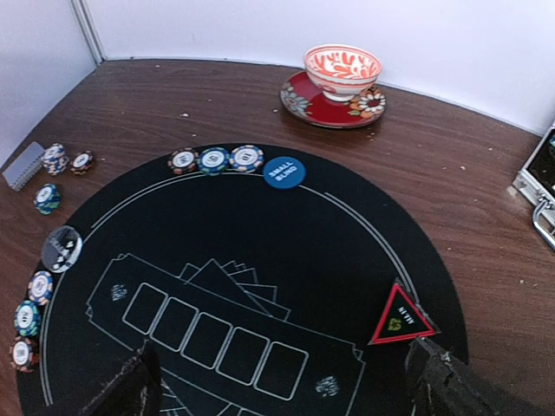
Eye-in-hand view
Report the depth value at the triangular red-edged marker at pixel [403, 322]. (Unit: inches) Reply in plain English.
Measured from the camera, the triangular red-edged marker at pixel [403, 322] is 9.3 in away.

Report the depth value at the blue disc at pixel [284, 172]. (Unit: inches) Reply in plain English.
Measured from the camera, the blue disc at pixel [284, 172] is 13.4 in away.

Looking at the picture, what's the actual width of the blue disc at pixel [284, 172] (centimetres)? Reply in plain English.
The real width of the blue disc at pixel [284, 172] is roughly 4.8 cm.

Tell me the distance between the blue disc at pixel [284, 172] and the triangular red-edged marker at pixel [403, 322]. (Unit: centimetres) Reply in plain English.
The real-world distance between the blue disc at pixel [284, 172] and the triangular red-edged marker at pixel [403, 322] is approximately 20.8 cm.

